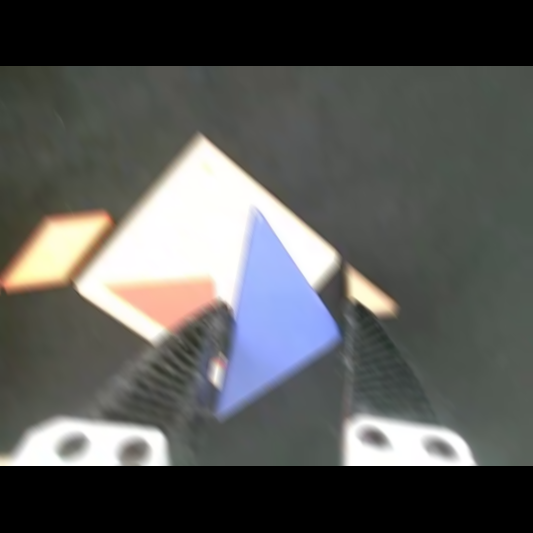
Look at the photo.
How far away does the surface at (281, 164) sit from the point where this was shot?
9.8 inches

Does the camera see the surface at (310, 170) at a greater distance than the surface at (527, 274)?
No

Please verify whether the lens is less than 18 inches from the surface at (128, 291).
Yes

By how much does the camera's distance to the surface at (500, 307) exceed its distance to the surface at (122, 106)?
3.0 inches

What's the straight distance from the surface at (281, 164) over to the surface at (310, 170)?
0.8 inches

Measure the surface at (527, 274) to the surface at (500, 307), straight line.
1.3 inches

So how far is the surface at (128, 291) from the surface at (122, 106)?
4.4 inches

